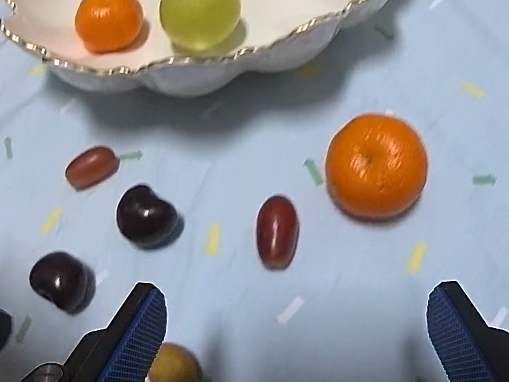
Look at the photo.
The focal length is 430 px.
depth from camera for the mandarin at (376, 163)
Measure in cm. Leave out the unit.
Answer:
18.2
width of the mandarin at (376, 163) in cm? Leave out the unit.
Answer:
4.6
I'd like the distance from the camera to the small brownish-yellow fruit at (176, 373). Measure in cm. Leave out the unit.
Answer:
15.8
